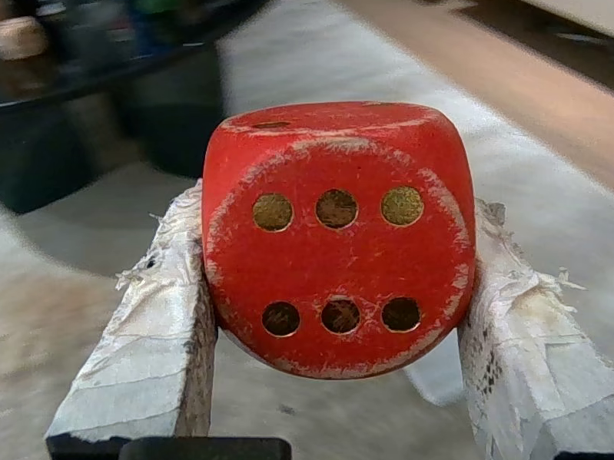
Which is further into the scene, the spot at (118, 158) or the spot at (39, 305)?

the spot at (118, 158)

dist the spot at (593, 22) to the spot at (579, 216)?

approx. 0.71 meters

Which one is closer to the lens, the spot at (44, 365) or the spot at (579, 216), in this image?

the spot at (44, 365)

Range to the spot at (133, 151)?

approx. 1.34 meters

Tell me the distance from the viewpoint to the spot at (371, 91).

approx. 1.46 meters

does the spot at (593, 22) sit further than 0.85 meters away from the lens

yes

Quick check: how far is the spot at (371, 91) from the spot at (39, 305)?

approx. 1.04 meters

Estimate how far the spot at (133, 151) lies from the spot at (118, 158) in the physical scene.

approx. 0.04 meters

